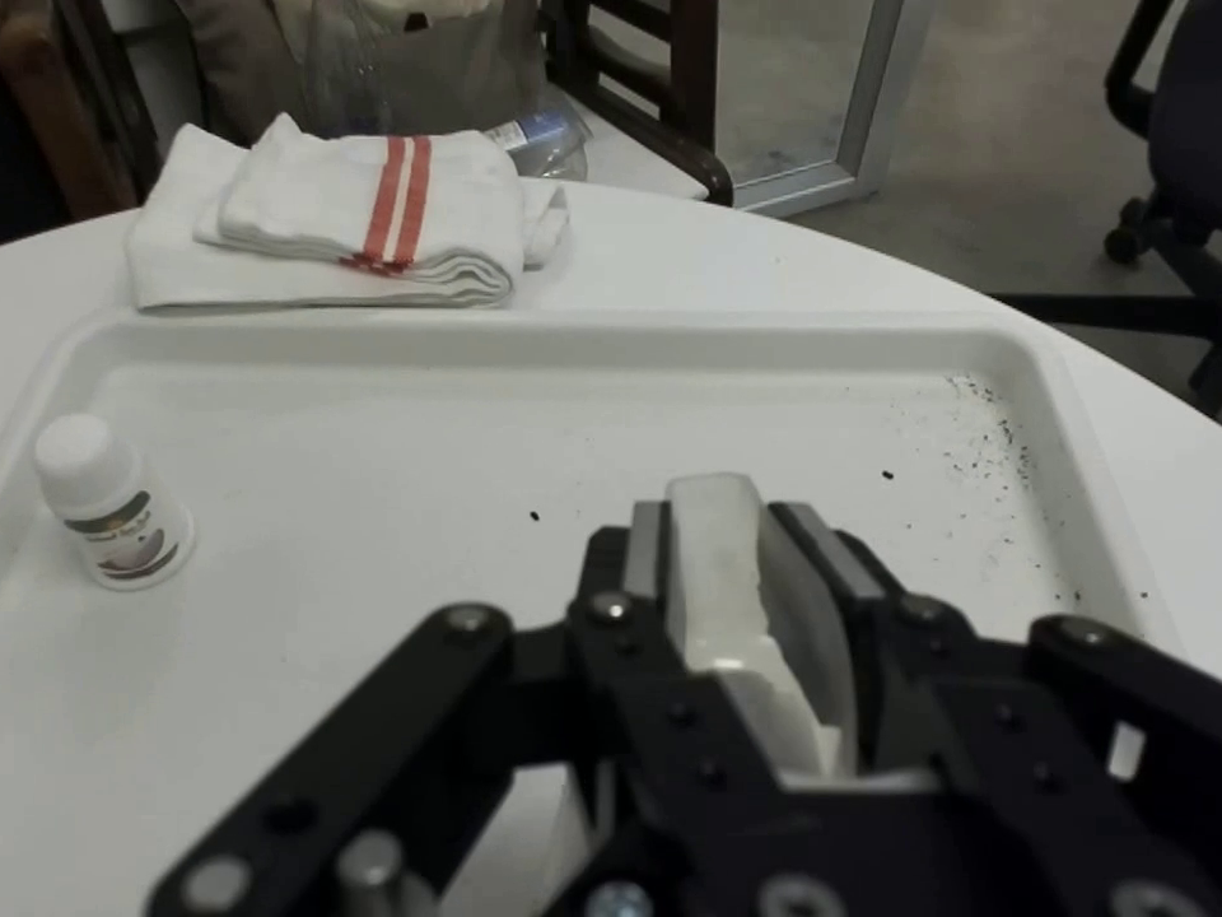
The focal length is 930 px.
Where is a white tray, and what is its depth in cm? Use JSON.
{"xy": [399, 454], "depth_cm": 42.1}
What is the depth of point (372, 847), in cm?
8.7
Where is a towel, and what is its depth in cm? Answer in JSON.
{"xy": [190, 271], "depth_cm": 44.3}
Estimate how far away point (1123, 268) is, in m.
1.708
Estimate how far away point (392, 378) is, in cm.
45.1
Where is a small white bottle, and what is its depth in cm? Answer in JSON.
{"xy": [121, 513], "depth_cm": 34.6}
